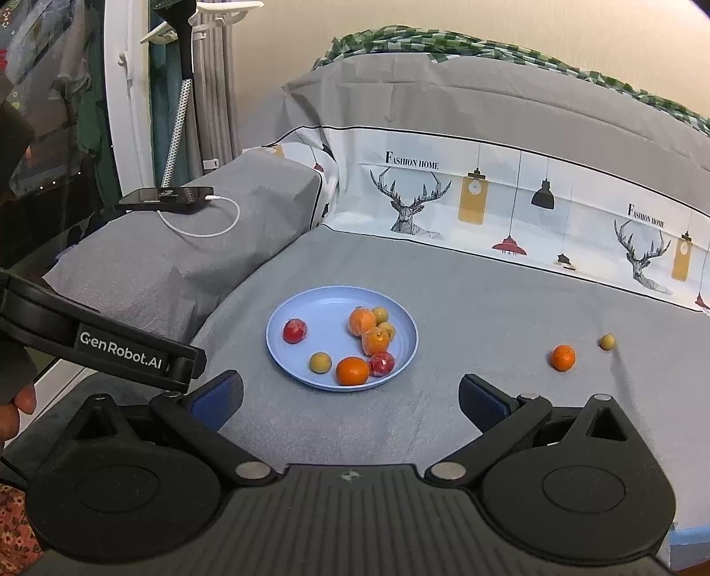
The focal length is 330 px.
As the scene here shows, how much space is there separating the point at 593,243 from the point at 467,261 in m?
0.345

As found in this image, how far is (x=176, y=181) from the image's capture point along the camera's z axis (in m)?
0.857

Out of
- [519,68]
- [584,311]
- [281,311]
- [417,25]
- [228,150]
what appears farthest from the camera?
[228,150]

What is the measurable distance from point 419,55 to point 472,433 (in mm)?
791

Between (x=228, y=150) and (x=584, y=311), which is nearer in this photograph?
(x=584, y=311)

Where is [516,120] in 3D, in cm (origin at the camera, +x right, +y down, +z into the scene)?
(36.8, -39.8, 60.3)

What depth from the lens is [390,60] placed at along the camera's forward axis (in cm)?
65.1

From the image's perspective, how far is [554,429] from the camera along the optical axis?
0.076 meters

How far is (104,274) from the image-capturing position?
0.306 meters

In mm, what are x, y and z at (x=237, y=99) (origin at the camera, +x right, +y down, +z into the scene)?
(-415, -716, 995)

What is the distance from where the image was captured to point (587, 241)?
63.2 cm

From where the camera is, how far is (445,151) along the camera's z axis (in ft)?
2.258

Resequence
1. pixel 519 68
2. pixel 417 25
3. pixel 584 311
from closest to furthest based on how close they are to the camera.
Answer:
pixel 584 311 < pixel 519 68 < pixel 417 25

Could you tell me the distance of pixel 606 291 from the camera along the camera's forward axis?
54.5cm

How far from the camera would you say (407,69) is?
644 mm

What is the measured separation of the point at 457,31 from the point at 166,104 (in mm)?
869

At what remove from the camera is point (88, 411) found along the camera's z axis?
0.067 m

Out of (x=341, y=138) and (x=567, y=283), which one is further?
(x=341, y=138)

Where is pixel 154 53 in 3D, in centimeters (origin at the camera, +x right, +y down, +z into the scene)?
(-61.8, -76.1, 68.0)

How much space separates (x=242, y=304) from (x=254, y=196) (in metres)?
0.186

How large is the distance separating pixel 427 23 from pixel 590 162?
0.570m

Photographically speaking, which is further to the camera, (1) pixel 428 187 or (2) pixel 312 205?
(1) pixel 428 187

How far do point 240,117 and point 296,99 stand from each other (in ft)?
1.322
